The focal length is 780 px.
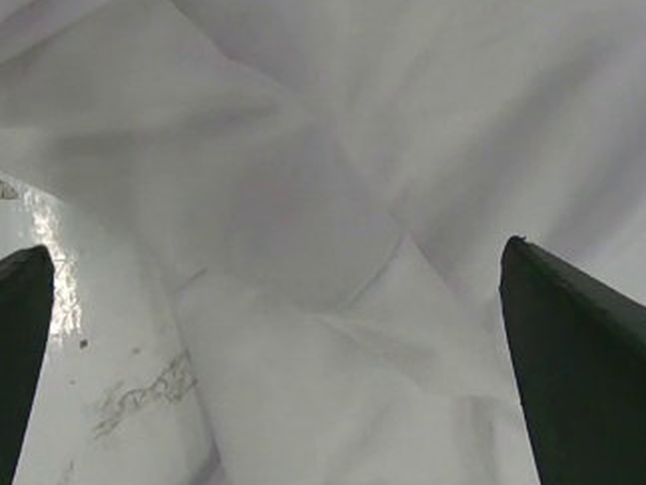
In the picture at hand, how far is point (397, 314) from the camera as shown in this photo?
0.209m

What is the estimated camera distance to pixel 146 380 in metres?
0.232

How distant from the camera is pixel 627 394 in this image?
0.100 meters

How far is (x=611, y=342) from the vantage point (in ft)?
0.346

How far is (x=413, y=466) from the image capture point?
0.254 metres

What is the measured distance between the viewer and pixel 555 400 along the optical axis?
4.97 inches

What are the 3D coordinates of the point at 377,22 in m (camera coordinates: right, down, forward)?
(0.015, -0.061, 0.214)

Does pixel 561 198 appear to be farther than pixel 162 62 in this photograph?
Yes

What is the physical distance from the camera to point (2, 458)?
125 millimetres

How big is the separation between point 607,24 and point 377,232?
0.091 m

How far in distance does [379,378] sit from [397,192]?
0.058 m

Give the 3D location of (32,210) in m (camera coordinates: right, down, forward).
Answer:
(-0.081, -0.009, 0.213)

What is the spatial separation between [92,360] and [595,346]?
158 millimetres

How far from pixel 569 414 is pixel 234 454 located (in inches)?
5.63

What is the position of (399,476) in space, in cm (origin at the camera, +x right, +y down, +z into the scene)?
(2.4, 7.3, 25.5)

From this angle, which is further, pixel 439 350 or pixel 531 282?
pixel 439 350

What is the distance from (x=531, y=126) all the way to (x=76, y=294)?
0.459 feet

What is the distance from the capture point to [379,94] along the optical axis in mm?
220

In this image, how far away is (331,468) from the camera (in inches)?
9.83

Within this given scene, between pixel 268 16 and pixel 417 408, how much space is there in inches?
5.00

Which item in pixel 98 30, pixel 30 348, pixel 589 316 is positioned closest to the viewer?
pixel 589 316

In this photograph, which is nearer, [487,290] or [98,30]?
[98,30]

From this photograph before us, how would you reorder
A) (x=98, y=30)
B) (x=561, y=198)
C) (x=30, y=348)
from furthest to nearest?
1. (x=561, y=198)
2. (x=98, y=30)
3. (x=30, y=348)
